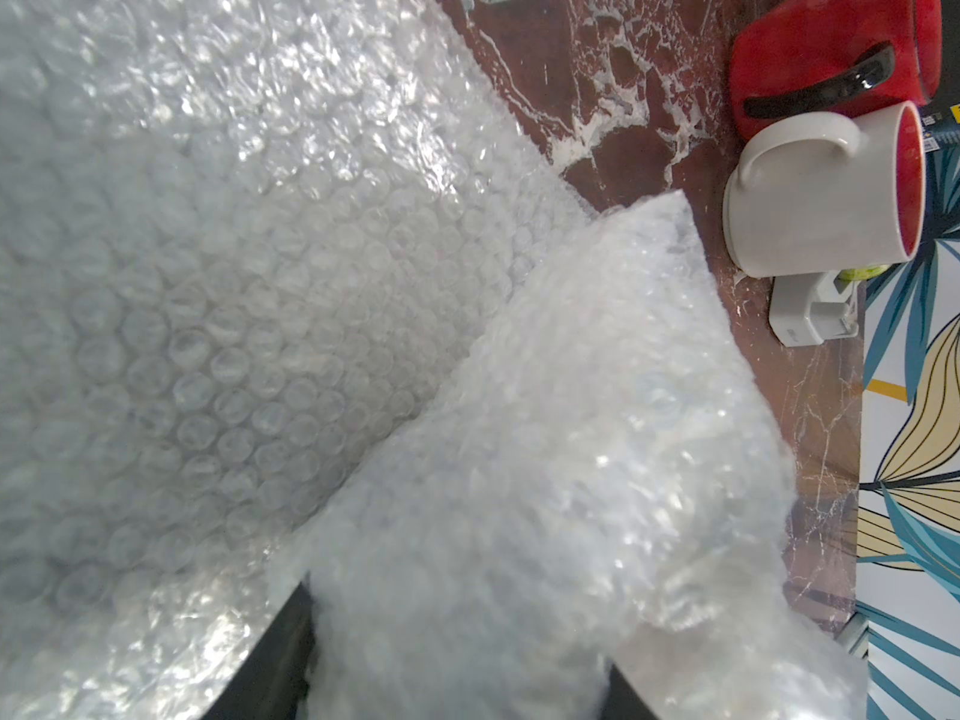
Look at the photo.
Depth-wise, along the approach, the bubble wrap at (x=203, y=221) lies in front of the fingers by 0.05 meters.
To center the red mug at (x=842, y=56) on the tool axis, the gripper moves 0.24 meters right and 0.13 meters up.
Distance from the claw tips to the white mug at (x=822, y=208) is estimated at 0.31 meters.
The horizontal and vertical correction to target the bubble wrap at (x=203, y=221) is 0.06 meters left and 0.07 meters up.
